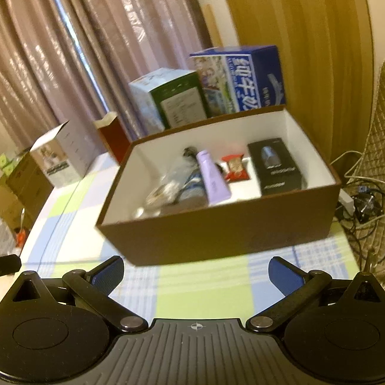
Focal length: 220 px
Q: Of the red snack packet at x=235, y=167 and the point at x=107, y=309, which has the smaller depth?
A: the point at x=107, y=309
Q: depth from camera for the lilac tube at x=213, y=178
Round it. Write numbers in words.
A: forty-three centimetres
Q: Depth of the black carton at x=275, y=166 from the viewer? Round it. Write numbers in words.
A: thirty-eight centimetres
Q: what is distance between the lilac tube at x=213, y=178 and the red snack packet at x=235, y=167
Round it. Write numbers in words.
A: five centimetres
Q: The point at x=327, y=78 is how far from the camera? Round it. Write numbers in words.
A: fifty-six centimetres
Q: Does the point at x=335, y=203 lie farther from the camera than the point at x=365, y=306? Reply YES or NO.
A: YES
